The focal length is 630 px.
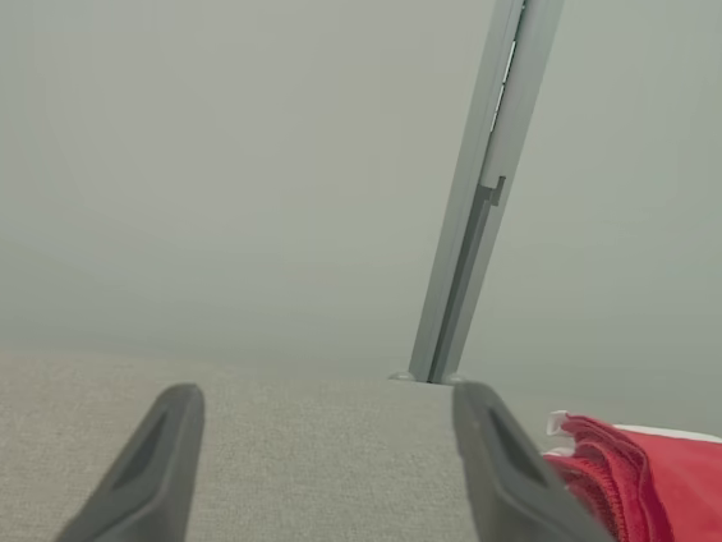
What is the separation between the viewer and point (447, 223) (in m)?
0.77

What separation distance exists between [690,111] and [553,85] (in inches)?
6.77

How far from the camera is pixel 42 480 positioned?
30.8cm

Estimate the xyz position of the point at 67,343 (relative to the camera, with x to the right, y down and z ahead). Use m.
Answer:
(-0.352, 0.087, 0.742)

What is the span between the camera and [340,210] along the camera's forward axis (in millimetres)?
745

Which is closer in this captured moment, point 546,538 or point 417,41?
point 546,538

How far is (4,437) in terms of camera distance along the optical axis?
33.9cm

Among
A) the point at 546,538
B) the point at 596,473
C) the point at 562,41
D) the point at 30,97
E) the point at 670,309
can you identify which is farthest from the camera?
the point at 670,309

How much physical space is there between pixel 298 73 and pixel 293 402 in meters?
0.39

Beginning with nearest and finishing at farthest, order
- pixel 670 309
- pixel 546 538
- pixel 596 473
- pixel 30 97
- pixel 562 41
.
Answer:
pixel 546 538 → pixel 596 473 → pixel 30 97 → pixel 562 41 → pixel 670 309

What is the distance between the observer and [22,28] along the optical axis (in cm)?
62.7

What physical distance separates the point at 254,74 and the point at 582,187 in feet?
1.34

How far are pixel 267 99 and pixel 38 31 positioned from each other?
0.23 metres

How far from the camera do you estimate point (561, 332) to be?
0.85m

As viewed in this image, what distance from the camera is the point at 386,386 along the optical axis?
496 mm

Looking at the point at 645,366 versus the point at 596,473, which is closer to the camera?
the point at 596,473

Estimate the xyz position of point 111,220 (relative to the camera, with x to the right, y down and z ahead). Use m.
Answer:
(-0.279, -0.056, 0.705)

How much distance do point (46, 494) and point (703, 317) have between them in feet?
2.73

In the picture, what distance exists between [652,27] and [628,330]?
1.230 ft

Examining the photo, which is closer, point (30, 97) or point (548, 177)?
point (30, 97)

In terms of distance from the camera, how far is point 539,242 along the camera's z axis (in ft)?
2.64

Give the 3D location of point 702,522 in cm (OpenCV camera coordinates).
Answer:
(14.8, 10.9, 27.2)

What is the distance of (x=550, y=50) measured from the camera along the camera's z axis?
2.386 feet
